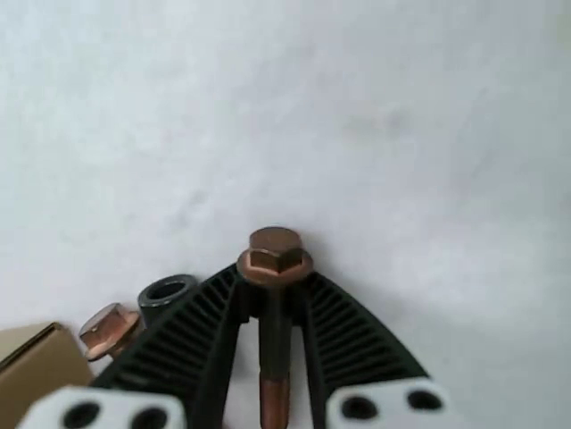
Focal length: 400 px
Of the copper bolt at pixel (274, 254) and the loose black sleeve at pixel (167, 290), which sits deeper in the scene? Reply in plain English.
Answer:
Comparing the copper bolt at pixel (274, 254) with the loose black sleeve at pixel (167, 290), the object at greater depth is the loose black sleeve.
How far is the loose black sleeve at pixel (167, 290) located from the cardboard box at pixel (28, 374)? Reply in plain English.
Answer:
The distance separating the loose black sleeve at pixel (167, 290) and the cardboard box at pixel (28, 374) is roughly 5.8cm.
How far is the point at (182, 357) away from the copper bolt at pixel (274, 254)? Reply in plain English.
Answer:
The straight-line distance between the point at (182, 357) and the copper bolt at pixel (274, 254) is 3.5cm.
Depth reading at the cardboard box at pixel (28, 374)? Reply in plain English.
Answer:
The cardboard box at pixel (28, 374) appears at a camera distance of 13.9cm.
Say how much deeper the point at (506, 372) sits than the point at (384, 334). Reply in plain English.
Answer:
Relative to the point at (384, 334), the point at (506, 372) is further back by 2.9cm.
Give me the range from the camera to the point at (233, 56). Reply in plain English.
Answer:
Seen from the camera, the point at (233, 56) lies at a depth of 11.2cm.
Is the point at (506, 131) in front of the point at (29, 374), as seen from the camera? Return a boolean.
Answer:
True
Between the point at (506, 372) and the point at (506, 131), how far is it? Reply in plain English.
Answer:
Measured point to point, the point at (506, 131) and the point at (506, 372) are 7.2cm apart.
